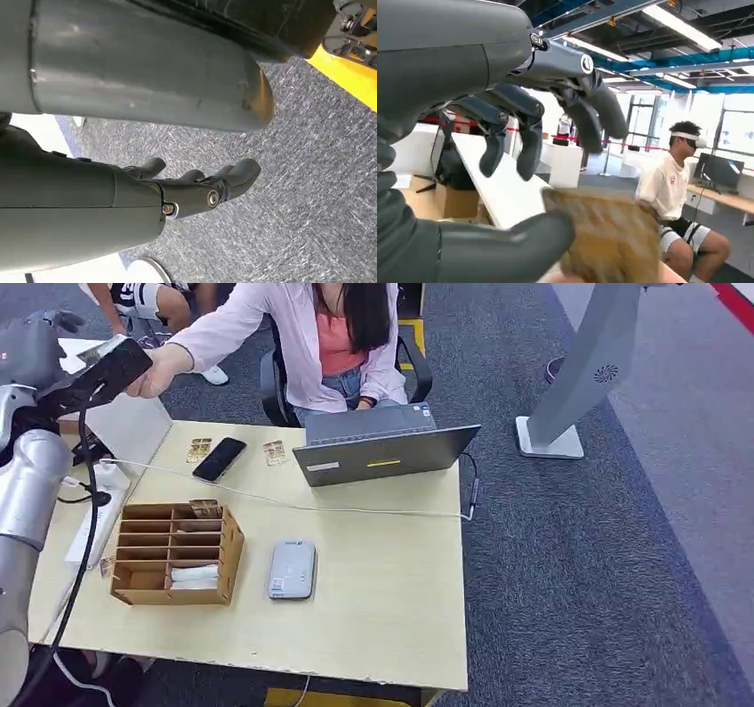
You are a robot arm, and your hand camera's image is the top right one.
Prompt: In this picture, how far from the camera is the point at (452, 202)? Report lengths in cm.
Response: 95.6cm

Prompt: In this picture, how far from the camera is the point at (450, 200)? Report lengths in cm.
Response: 95.2cm

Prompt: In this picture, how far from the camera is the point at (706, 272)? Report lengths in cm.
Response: 186.2cm

